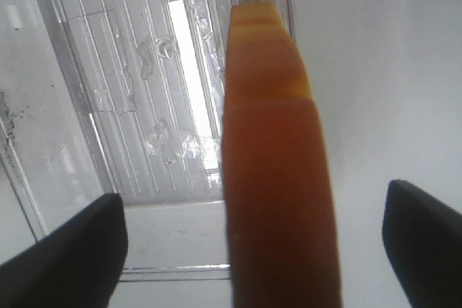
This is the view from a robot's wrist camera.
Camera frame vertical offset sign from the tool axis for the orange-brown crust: up
